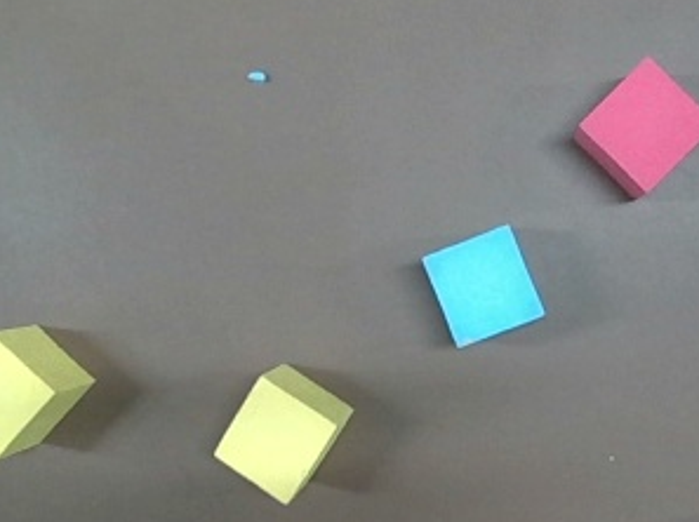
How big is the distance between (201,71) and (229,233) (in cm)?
11.3

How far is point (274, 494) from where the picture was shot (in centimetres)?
58.0

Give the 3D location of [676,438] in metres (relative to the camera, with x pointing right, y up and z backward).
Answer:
(0.220, -0.120, -0.589)

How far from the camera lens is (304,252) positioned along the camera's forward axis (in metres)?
0.637

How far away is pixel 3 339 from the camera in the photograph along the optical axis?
24.61 inches

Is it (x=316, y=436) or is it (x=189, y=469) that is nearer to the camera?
(x=316, y=436)

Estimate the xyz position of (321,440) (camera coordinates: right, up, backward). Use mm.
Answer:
(-17, -113, -574)

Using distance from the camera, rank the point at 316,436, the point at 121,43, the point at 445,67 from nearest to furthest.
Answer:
the point at 316,436, the point at 445,67, the point at 121,43

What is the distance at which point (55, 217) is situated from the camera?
67.1 centimetres

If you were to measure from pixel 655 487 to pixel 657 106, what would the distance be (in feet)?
0.835

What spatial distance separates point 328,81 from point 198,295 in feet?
0.569

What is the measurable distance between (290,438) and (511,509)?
0.162 meters

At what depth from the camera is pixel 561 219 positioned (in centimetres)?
60.3

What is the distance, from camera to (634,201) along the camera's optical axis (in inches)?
23.38

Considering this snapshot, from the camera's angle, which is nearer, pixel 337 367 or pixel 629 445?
pixel 629 445

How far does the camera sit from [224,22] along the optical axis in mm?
645

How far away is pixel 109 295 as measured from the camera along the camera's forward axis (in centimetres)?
66.4

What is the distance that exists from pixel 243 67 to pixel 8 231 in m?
0.206

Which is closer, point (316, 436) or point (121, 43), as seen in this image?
point (316, 436)

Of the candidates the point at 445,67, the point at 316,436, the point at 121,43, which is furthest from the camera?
the point at 121,43

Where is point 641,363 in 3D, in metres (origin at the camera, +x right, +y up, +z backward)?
(0.196, -0.069, -0.594)

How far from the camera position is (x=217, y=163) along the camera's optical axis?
2.126ft

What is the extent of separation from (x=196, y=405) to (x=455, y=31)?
31.4 cm
